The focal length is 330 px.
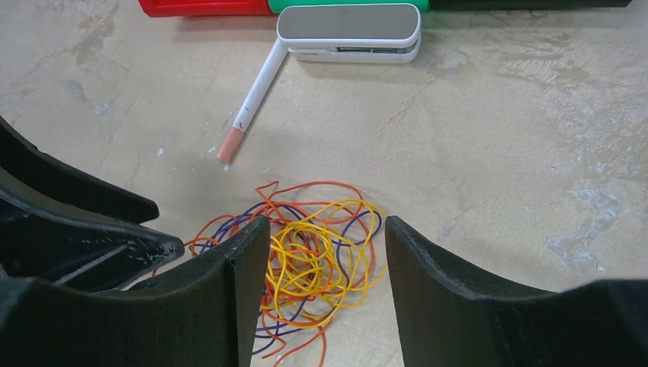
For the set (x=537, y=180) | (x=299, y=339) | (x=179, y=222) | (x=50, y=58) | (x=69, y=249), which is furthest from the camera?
(x=50, y=58)

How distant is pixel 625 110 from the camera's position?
222 mm

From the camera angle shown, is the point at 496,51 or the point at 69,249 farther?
the point at 496,51

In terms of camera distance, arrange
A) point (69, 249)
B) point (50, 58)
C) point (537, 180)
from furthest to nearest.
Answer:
1. point (50, 58)
2. point (537, 180)
3. point (69, 249)

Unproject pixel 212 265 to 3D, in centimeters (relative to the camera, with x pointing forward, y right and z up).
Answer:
(8.9, -3.2, -2.1)

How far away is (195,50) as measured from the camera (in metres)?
0.308

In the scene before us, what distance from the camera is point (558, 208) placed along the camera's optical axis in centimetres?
22.6

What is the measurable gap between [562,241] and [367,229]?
0.437 ft

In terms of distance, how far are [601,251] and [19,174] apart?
14.36 inches

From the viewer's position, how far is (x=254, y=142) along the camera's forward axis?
11.22 inches

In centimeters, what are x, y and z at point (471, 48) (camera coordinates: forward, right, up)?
(24.9, 10.6, 10.6)

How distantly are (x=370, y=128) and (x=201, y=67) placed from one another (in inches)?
6.69

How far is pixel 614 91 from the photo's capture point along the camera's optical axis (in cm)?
22.4

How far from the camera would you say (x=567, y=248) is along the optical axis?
0.730 ft

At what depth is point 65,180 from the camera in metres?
0.206

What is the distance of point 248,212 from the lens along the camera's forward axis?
281 mm

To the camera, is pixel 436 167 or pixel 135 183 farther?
pixel 135 183

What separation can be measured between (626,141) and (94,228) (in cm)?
32.8

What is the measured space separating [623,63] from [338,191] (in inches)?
8.51

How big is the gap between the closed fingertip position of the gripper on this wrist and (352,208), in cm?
11.1

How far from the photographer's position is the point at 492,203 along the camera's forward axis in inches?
9.30

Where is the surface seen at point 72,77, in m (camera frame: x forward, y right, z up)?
(0.342, -0.269, 0.116)

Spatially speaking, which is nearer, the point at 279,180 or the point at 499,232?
the point at 499,232

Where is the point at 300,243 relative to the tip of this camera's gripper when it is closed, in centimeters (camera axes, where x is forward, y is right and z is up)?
(11.4, -2.2, -2.8)

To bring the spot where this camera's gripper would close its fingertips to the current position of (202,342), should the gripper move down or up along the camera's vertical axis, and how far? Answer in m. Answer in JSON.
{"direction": "down", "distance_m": 0.018}

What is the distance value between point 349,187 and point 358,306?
0.298 ft

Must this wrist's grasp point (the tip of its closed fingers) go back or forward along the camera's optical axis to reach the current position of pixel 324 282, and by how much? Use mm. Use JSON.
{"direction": "forward", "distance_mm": 109}
